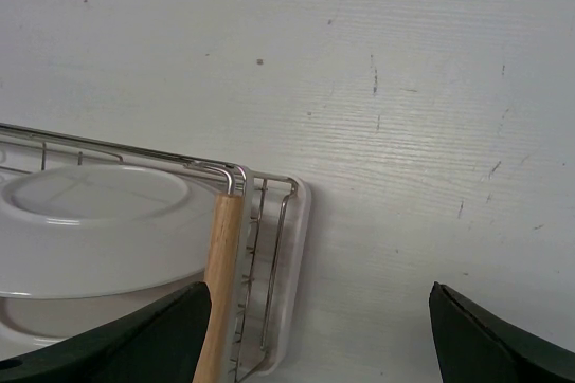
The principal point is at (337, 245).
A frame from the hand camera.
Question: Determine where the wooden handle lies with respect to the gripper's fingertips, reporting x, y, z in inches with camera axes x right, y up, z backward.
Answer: (-2.1, 0.1, -2.5)

